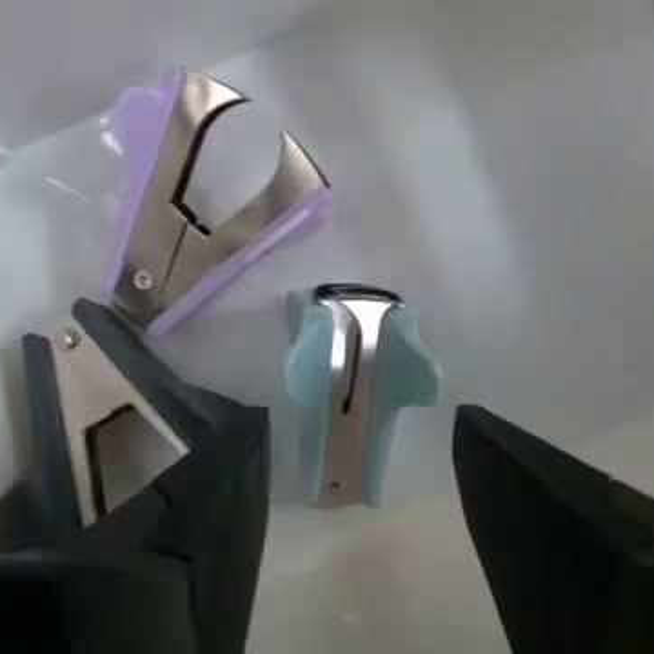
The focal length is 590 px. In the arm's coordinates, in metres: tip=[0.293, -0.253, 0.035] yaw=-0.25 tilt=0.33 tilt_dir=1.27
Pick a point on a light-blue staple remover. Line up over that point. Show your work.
Light-blue staple remover: pixel (355, 386)
Spot straight below the gripper: (362, 413)
Offset right in the image ≈ -0.001 m
Offset up in the image ≈ 0.006 m
Image right, in the arm's axes = (cos(yaw), sin(yaw)) = (cos(-0.25), sin(-0.25)) = (0.969, -0.247)
Image up, in the arm's axes = (-sin(yaw), cos(yaw)) = (0.247, 0.969)
Move = offset right * image right + offset up * image up = -0.001 * (0.969, -0.247) + 0.006 * (0.247, 0.969) = (0.001, 0.006) m
Goal = tip + move = (0.293, -0.253) + (0.001, 0.006) = (0.294, -0.247) m
Length of the move = sqrt(0.001^2 + 0.006^2) = 0.006 m
Already lined up (within 0.02 m)? 0.006 < 0.02, so yes
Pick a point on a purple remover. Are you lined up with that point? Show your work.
Purple remover: pixel (155, 224)
Spot straight below the gripper: (362, 413)
Offset right in the image ≈ -0.045 m
Offset up in the image ≈ 0.040 m
Image right, in the arm's axes = (cos(yaw), sin(yaw)) = (cos(-0.25), sin(-0.25)) = (0.969, -0.247)
Image up, in the arm's axes = (-sin(yaw), cos(yaw)) = (0.247, 0.969)
Move = offset right * image right + offset up * image up = -0.045 * (0.969, -0.247) + 0.040 * (0.247, 0.969) = (-0.034, 0.050) m
Goal = tip + move = (0.293, -0.253) + (-0.034, 0.050) = (0.259, -0.203) m
Length of the move = sqrt((-0.034)^2 + 0.050^2) = 0.060 m
Lined up (within 0.02 m)? 0.060 >= 0.02, so no
